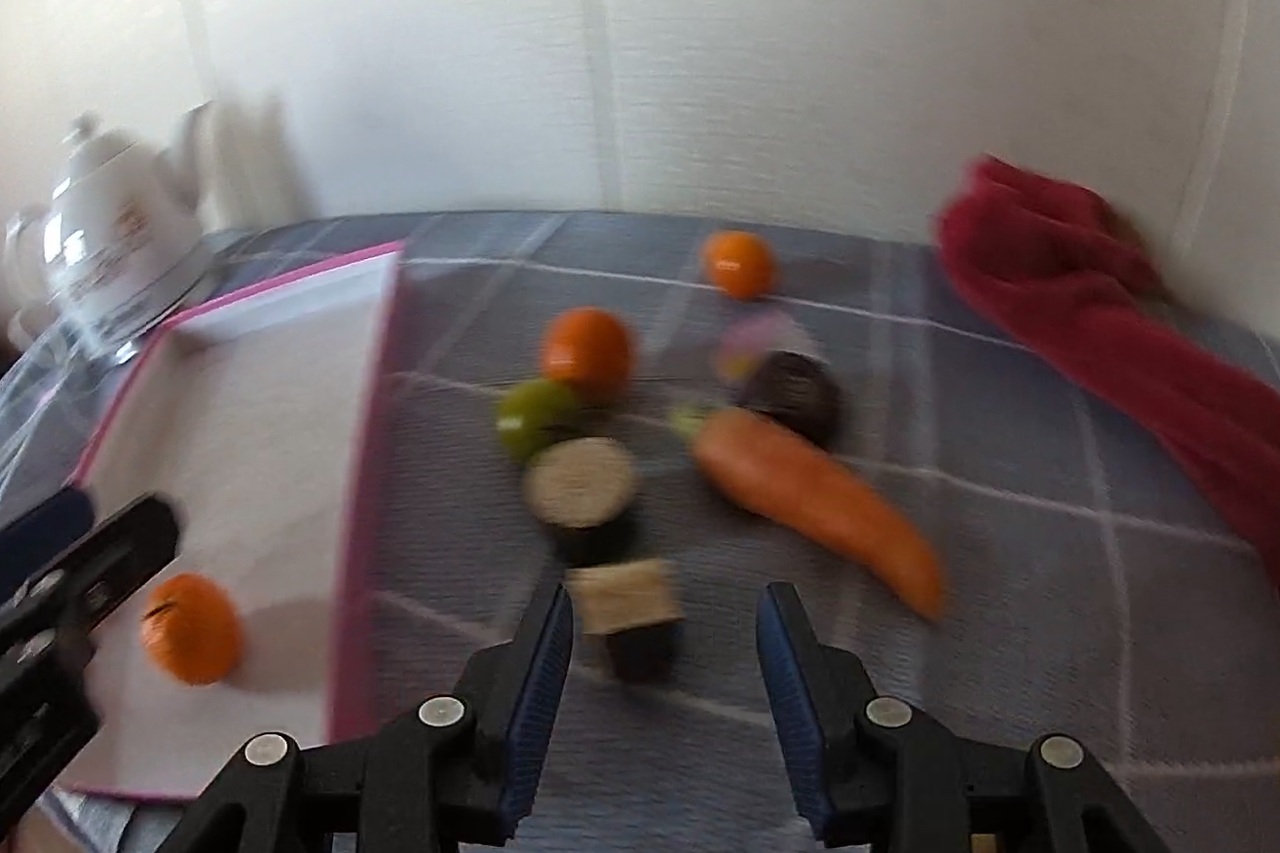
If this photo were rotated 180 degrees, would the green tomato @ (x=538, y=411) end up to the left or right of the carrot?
right
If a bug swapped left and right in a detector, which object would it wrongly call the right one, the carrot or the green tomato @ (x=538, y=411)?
the green tomato
